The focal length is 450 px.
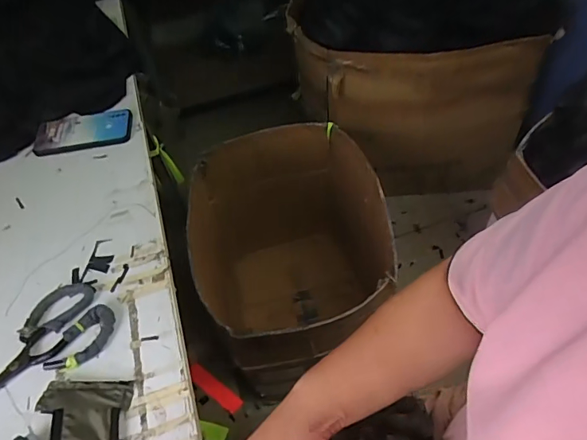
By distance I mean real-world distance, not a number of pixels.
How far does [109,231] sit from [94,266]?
55 millimetres

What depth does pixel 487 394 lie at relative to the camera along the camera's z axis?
0.310 metres

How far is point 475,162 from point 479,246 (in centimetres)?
114.1

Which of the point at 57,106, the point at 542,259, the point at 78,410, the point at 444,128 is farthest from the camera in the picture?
the point at 444,128

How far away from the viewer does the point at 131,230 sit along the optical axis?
64.8 centimetres

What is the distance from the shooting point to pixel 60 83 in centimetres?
81.8

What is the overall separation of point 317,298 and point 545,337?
3.619ft

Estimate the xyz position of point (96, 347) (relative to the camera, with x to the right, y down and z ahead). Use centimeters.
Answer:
(-24.0, 15.6, 55.1)

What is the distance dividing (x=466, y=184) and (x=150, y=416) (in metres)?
1.285

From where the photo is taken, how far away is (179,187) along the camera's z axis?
1.130 meters

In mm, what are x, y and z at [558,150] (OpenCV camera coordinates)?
(534, -140, 901)

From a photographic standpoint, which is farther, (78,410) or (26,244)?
(26,244)

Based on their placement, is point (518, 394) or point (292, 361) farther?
point (292, 361)

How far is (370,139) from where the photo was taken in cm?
127.7

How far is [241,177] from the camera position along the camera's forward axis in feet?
3.838

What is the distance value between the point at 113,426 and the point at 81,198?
1.178ft

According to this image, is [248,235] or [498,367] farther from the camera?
[248,235]

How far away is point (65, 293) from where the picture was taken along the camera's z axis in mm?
595

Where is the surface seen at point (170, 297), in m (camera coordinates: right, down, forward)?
(-0.161, 0.102, 0.590)

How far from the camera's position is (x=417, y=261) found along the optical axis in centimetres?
144.7

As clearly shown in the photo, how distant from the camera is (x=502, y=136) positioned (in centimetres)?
136.7

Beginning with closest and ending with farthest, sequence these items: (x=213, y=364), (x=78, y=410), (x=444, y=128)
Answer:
1. (x=78, y=410)
2. (x=213, y=364)
3. (x=444, y=128)

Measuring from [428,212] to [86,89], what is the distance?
110.2 cm
